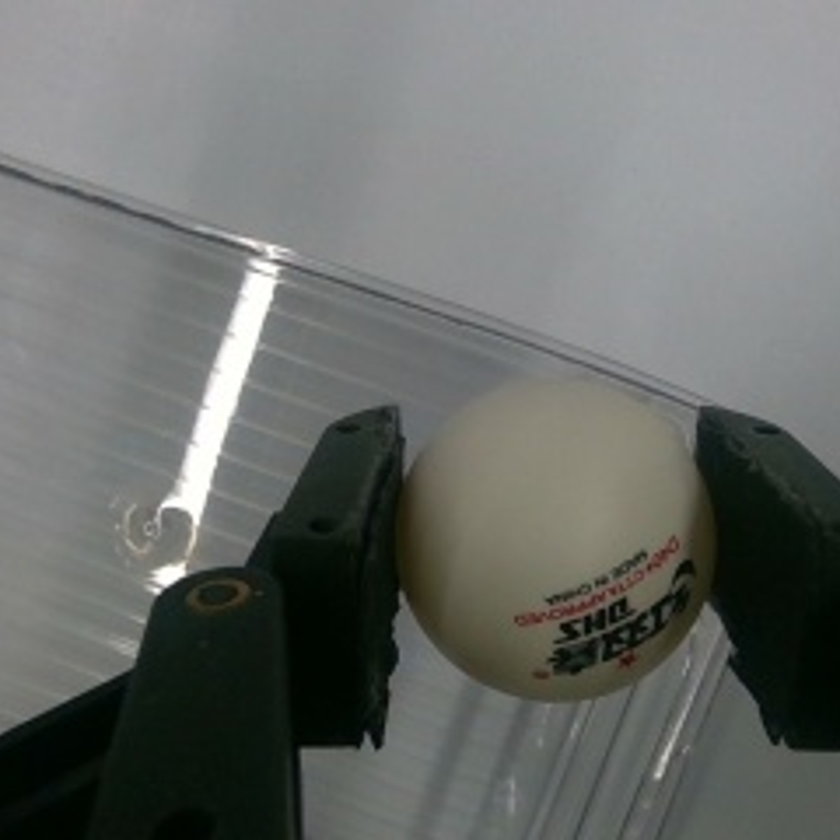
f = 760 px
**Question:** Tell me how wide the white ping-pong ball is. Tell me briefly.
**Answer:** About 4 centimetres, judging by the image.

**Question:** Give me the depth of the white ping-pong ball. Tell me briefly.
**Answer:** I'd estimate 8 centimetres.

